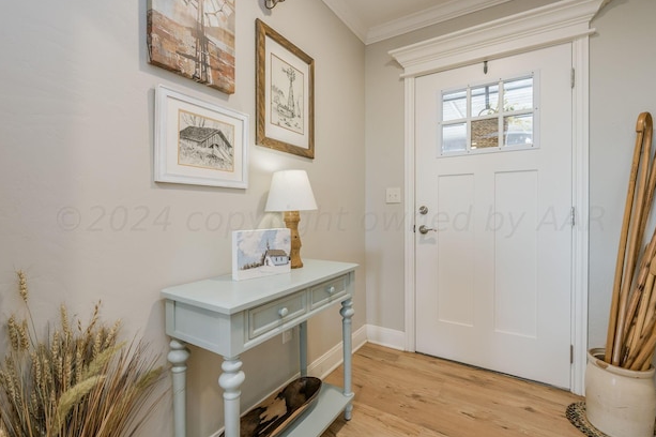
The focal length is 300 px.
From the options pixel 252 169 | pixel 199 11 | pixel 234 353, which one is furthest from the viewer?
pixel 252 169

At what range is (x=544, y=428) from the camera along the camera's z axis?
144cm

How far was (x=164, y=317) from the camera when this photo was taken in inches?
43.0

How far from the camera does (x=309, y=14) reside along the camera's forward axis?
181cm

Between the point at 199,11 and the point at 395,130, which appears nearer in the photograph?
the point at 199,11

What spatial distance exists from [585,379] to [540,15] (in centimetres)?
200

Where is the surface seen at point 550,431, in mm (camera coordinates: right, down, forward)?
(1066, 1018, 1423)

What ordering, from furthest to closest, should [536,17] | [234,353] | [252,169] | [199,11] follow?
[536,17]
[252,169]
[199,11]
[234,353]

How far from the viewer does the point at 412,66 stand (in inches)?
84.8

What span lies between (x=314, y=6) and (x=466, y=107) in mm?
1163

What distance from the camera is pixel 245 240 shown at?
1194mm

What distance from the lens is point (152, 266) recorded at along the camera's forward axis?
1.06 meters

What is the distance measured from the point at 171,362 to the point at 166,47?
1.11m

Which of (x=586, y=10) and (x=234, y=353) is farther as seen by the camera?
(x=586, y=10)

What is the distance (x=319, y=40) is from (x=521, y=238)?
1.77 metres

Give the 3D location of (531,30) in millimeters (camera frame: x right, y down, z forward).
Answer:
(1208, -1115, 1783)

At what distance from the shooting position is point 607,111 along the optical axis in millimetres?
1634

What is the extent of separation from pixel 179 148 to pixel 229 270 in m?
0.55

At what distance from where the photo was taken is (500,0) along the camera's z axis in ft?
6.25

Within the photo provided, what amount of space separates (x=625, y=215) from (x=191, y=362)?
83.9 inches

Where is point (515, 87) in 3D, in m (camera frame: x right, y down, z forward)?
(1.17, -0.82, 1.88)

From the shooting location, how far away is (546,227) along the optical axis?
179 cm

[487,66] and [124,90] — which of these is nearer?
[124,90]
